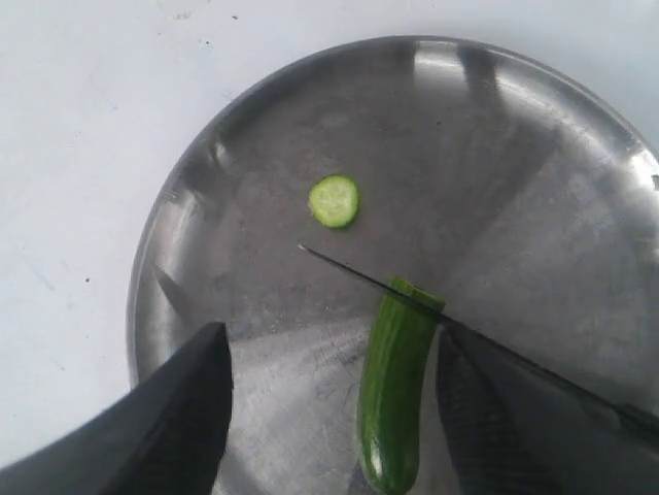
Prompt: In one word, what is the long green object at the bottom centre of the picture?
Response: Cucumber

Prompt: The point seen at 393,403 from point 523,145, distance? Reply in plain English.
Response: Looks like 13.7 centimeters.

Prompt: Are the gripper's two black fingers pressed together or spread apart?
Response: The two fingers are spread apart, with a gap between them.

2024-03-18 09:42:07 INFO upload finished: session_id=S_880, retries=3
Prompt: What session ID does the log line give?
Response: The session ID is S_880.

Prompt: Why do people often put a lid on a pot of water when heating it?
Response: A lid keeps the heat in, so the water boils faster.

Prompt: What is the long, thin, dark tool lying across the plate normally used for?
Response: It is normally used for cutting or slicing food.

